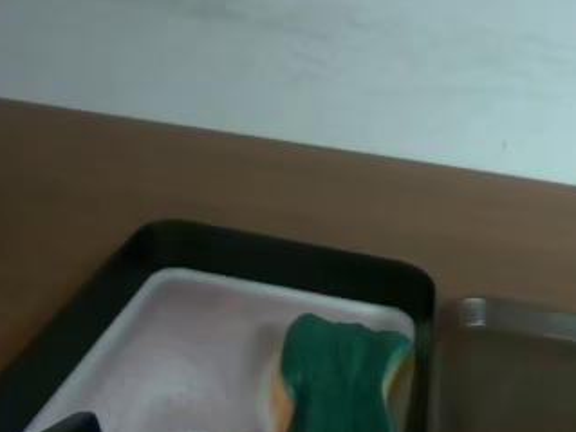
Prompt: Which is the more distant of the spot at [260, 337] and the spot at [2, 253]?
Response: the spot at [2, 253]

Prompt: Do you think the spot at [454, 56] or the spot at [293, 243] is closer to the camera?
Response: the spot at [293, 243]

Prompt: Estimate the true distance between the spot at [85, 398] and the spot at [2, 253].
Response: roughly 156 mm

Prompt: If I'm looking through this camera, how far away is the spot at [85, 398]?
Response: roughly 310 mm

Prompt: The spot at [454, 56] from the spot at [345, 8], distance?
Response: roughly 115 mm

Prompt: Check whether the distance from the camera to the spot at [392, 196] exceeds 1100 mm. Write 1 for yes and 0 for no.
Response: 0

Prompt: Camera-to-spot at [345, 8] range?
Response: roughly 566 mm

